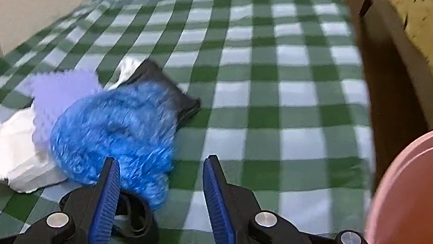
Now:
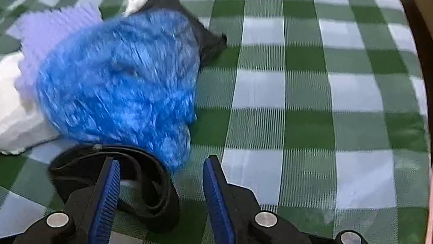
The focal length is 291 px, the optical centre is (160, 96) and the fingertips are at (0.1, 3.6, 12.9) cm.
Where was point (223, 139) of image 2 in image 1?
[193, 184]
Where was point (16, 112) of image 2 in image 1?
[31, 160]
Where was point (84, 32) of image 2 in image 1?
[86, 100]
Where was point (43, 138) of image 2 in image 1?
[53, 181]
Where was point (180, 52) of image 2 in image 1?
[161, 116]
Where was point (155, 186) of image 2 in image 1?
[140, 218]
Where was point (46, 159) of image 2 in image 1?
[55, 198]
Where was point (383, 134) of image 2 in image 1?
[324, 176]
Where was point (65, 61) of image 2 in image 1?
[72, 123]
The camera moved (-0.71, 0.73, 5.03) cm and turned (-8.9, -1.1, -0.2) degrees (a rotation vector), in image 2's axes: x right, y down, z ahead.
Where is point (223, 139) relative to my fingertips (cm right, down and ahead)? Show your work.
Same point in image 1: (193, 184)
Lens distortion: small
Without the rotation = (193, 184) rotated by (8.9, 1.1, 0.2) degrees = (197, 137)
Disparity in x = 197 − 223 = -26 px
Pixels from centre = 197 − 160 = 37 px
Depth = (focal length × move right − pixels from centre × move ahead) / disparity = (291 × (-0.71) − 37 × 5.03) / (-26) = (-206.61 − 186.11) / (-26) = -392.72 / (-26) = 15.1 cm
Right of the camera = (x − centre x) × depth / focal length = (223 − 160) × 15.1 / 291 = 3.3 cm
Down from the camera = (y − centre y) × depth / focal length = (139 − 96) × 15.1 / 291 = 2.2 cm
Offset = (right, down, depth) − fingertips = (3.3, 2.2, 15.1) − (0.1, 3.6, 12.9) = (3.2, -1.4, 2.2) cm
Is that point where the fingertips would close? no
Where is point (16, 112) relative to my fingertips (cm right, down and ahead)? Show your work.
Same point in image 1: (31, 160)
Lens distortion: noticeable, but triangulation still works here
Without the rotation = (31, 160) rotated by (8.9, 1.1, 0.2) degrees = (40, 113)
Disparity in x = 40 − 16 = 24 px
Pixels from centre = 40 − 160 = -120 px
Depth = (focal length × move right − pixels from centre × move ahead) / disparity = (291 × (-0.71) − (-120) × 5.03) / 24 = (-206.61 − (-603.6)) / 24 = 396.99 / 24 = 16.5 cm
Right of the camera ≈ -8.9 cm
Down from the camera ≈ 1.0 cm
Offset = (right, down, depth) − fingertips = (-8.9, 1.0, 16.5) − (0.1, 3.6, 12.9) = (-9.0, -2.6, 3.6) cm
Is that point where the fingertips would close? no
